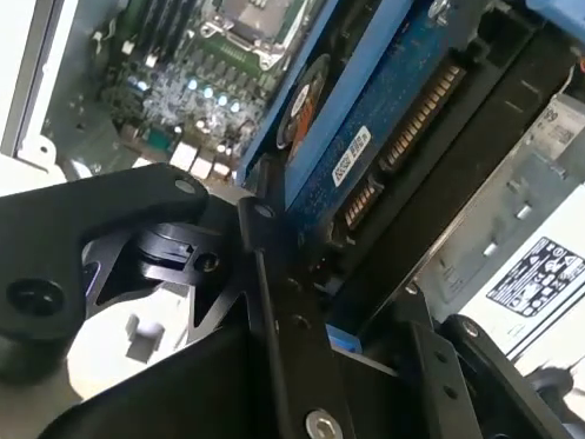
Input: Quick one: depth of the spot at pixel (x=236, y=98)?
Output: 42.7 centimeters
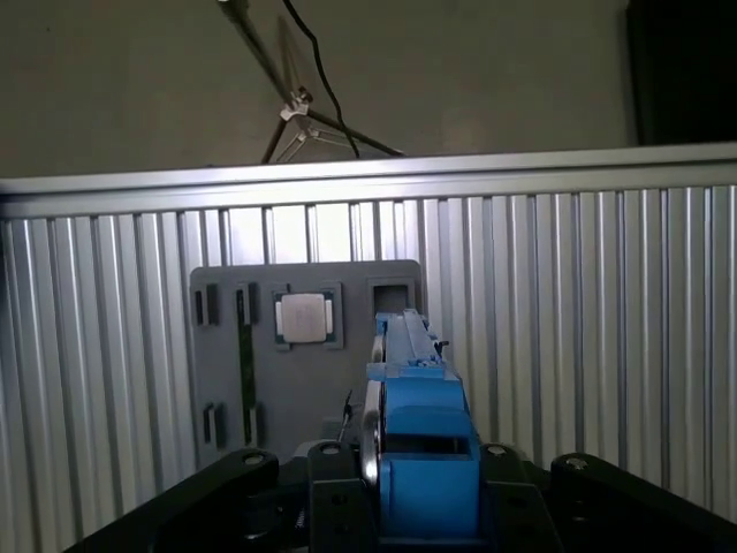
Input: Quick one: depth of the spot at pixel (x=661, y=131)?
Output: 110.6 centimeters
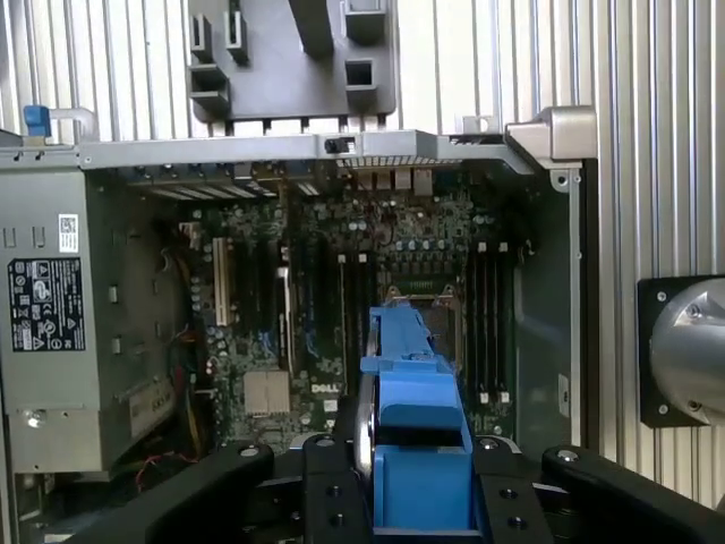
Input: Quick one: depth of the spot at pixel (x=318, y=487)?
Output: 9.1 centimeters
